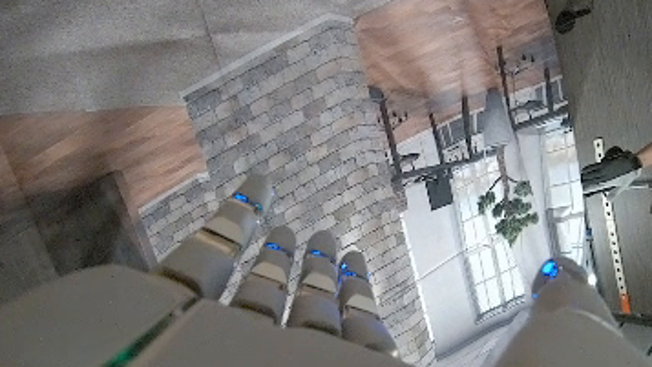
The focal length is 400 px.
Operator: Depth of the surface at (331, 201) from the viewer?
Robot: I'd say 61.4 centimetres.
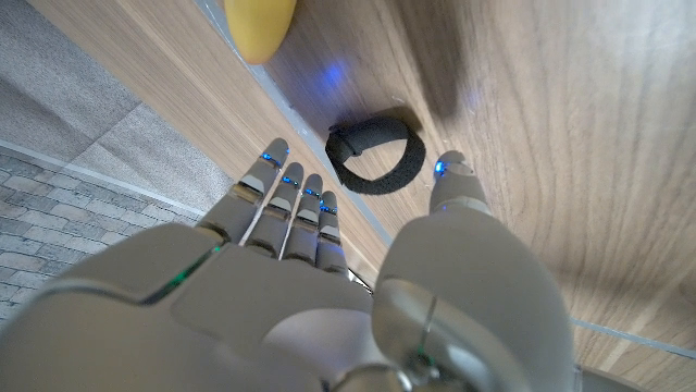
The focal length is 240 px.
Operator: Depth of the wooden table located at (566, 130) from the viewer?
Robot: I'd say 12.5 centimetres.
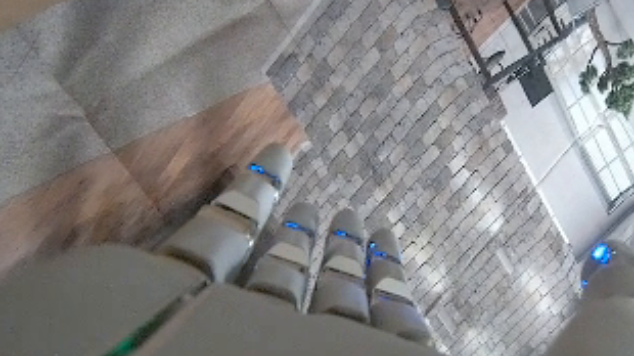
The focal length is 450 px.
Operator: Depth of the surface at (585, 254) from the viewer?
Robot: I'd say 69.4 centimetres.
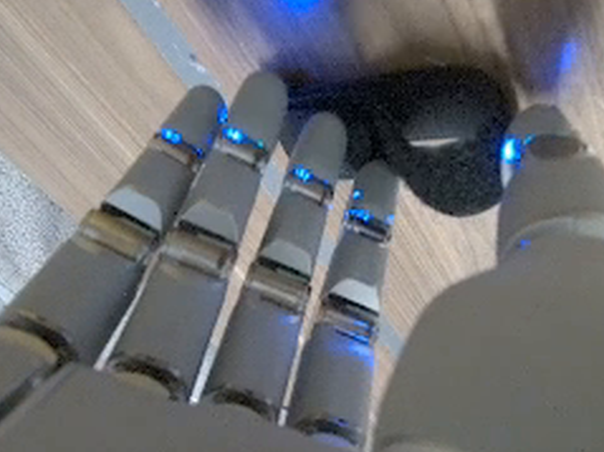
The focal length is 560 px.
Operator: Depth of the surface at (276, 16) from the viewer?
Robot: I'd say 17.5 centimetres.
